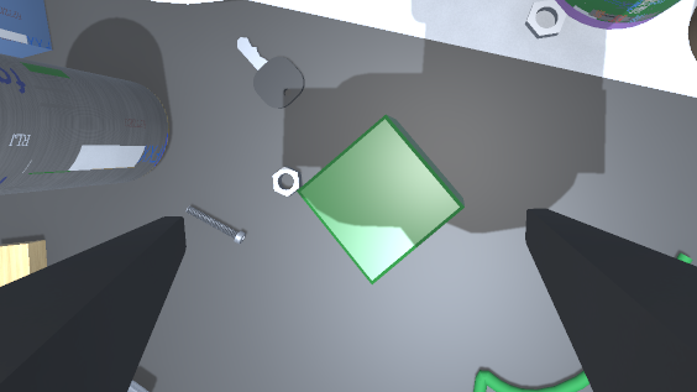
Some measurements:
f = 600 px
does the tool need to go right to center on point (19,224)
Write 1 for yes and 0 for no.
0
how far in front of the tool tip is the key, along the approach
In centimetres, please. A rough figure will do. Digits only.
16
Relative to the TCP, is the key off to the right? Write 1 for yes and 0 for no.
0
